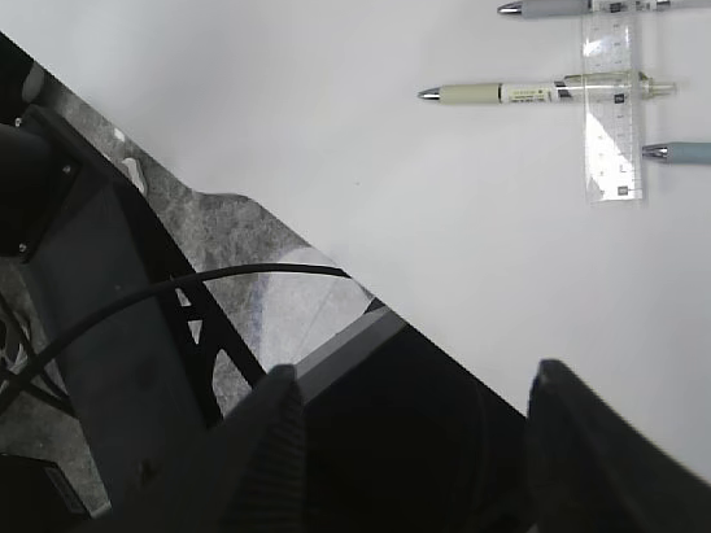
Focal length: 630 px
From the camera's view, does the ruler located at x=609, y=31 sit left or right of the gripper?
right
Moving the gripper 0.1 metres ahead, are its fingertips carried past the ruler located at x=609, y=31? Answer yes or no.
No
